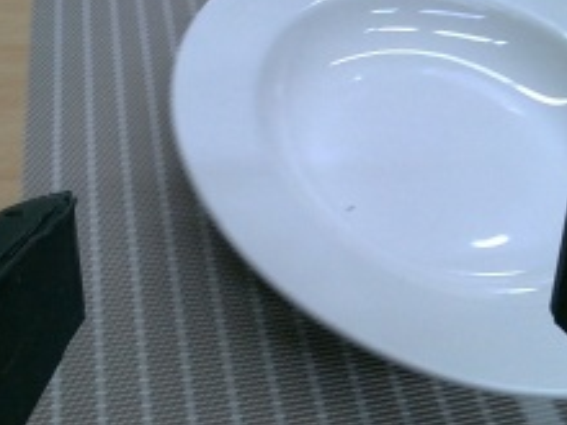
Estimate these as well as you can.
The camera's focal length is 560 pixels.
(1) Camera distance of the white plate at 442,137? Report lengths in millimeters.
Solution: about 232 millimeters
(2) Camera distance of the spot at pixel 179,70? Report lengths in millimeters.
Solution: about 195 millimeters
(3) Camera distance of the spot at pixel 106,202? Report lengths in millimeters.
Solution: about 204 millimeters
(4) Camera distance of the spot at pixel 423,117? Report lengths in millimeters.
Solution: about 237 millimeters
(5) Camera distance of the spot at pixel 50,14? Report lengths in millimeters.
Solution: about 258 millimeters
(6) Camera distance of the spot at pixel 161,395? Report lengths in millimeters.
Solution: about 169 millimeters
